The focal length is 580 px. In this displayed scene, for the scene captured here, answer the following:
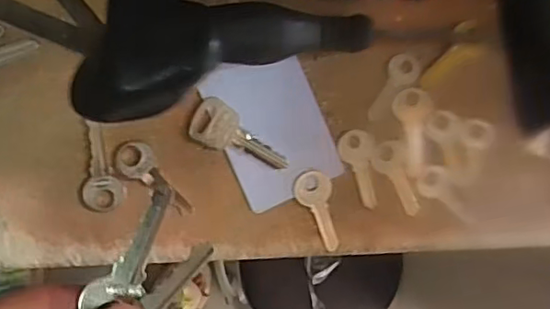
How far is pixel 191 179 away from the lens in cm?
29.2

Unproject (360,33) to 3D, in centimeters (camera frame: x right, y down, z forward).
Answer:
(4.1, -5.8, 29.2)

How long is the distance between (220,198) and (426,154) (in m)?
0.113

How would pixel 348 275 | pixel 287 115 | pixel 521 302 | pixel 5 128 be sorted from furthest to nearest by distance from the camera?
pixel 348 275 → pixel 521 302 → pixel 287 115 → pixel 5 128

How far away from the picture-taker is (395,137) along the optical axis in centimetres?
31.7

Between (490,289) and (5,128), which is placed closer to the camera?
(5,128)

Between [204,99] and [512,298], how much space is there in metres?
0.612

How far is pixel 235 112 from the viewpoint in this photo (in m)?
0.294

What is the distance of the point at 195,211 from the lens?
0.959ft

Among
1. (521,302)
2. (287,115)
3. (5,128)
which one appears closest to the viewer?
(5,128)

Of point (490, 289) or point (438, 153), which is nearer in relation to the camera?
point (438, 153)

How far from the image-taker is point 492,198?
0.332m

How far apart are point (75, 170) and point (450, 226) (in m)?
0.200

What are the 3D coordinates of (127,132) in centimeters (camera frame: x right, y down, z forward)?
(-7.4, -1.1, 28.3)

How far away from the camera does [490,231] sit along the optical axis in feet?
1.095

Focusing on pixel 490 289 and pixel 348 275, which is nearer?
pixel 490 289

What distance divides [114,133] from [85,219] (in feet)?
0.147

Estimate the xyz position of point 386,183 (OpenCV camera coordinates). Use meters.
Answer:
(0.058, 0.016, 0.318)

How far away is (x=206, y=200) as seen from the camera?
29.4 centimetres

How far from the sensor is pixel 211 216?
294 mm

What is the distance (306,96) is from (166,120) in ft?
0.240

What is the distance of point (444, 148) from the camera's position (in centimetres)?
32.3

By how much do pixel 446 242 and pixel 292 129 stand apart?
0.106m
